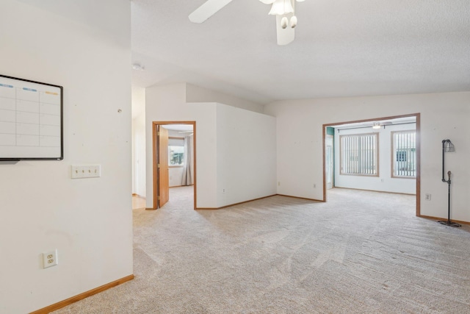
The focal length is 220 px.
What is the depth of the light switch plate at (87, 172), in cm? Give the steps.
Endpoints: (70, 172), (100, 171)
Physical size ≈ 25.4 cm
Size in pixels = √((100 - 70)² + (172 - 171)²) = 30 px
Distance = focal length · physical size / size in pixels = 220 · 25.4 / 30 = 186.3 cm
